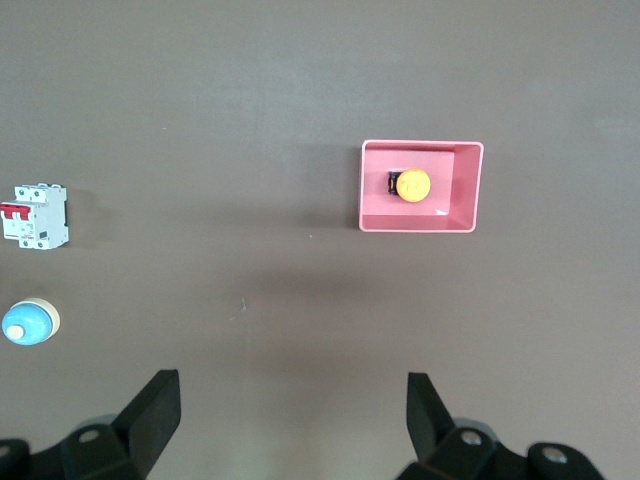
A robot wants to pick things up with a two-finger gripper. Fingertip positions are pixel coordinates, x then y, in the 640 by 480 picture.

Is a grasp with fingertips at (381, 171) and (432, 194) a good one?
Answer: Yes

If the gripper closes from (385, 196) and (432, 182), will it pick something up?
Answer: Yes

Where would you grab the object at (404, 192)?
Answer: [[400, 206], [414, 160]]

